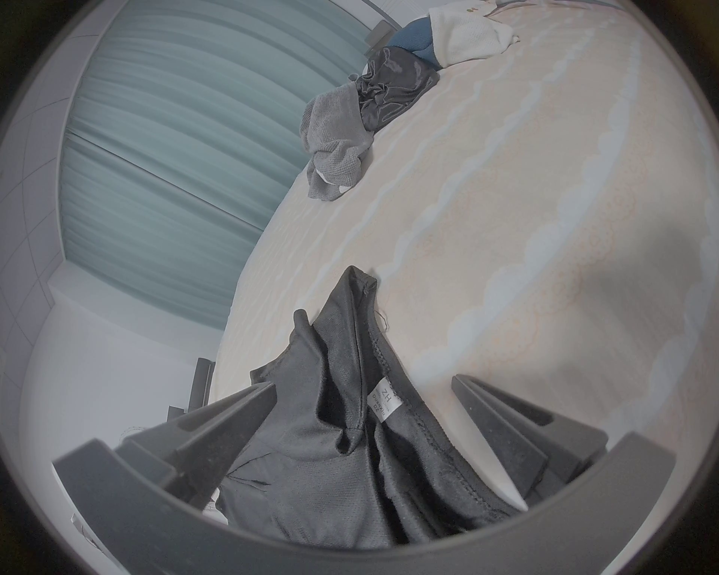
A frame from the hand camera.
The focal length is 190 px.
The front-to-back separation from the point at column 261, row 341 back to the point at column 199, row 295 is one hundred thirty-nine centimetres.
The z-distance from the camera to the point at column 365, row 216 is twenty-one centimetres.
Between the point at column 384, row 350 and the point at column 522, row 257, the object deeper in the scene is the point at column 384, row 350.
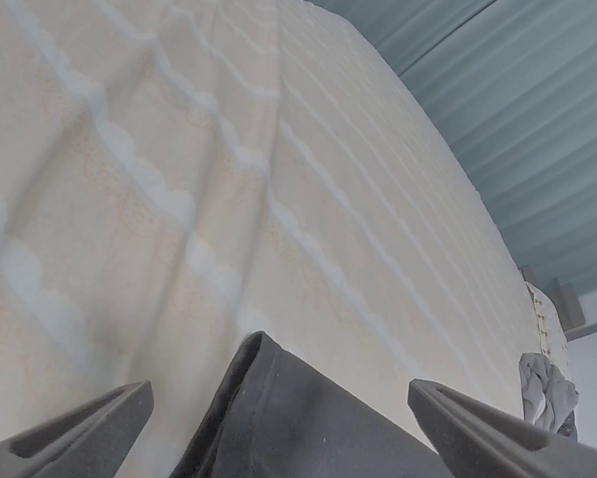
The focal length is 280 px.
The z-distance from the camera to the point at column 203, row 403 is eleven centimetres.
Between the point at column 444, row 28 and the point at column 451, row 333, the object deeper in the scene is the point at column 444, row 28.
